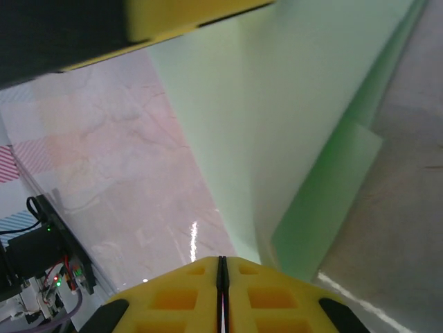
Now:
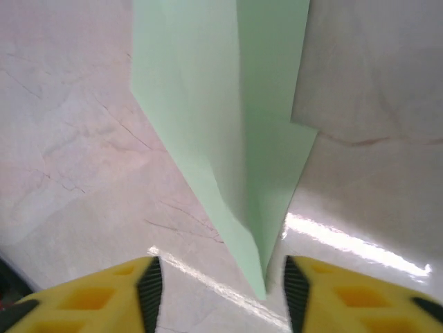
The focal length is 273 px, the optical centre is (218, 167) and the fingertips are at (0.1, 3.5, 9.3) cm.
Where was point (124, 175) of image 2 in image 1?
[153, 171]
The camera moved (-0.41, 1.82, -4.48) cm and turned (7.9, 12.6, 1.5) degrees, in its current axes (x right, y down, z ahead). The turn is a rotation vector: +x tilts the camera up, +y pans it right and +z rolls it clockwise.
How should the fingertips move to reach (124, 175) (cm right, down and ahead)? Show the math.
In image 1: (153, 171)
Lens distortion: small
With the camera's turn undone = (153, 171) rotated by (-7.9, -12.6, -1.5) degrees = (84, 214)
Shift in x = 84 − 124 = -40 px
Pixels from centre = 84 − 218 = -134 px
Depth = (focal length × move right − pixels from centre × move ahead) ÷ shift = (273 × (-0.41) − (-134) × (-4.48)) ÷ (-40) = (-111.93 − 600.32) ÷ (-40) = -712.25 ÷ (-40) = 17.8 cm
Right of the camera = (x − centre x) × depth ÷ focal length = (124 − 218) × 17.8 ÷ 273 = -6.1 cm
Down from the camera = (y − centre y) × depth ÷ focal length = (175 − 167) × 17.8 ÷ 273 = 0.5 cm
From the fingertips = (right, down, depth) − fingertips = (-6.1, 0.5, 17.8) − (0.1, 3.5, 9.3) = (-6.2, -3.0, 8.5) cm
Between the fingers? no
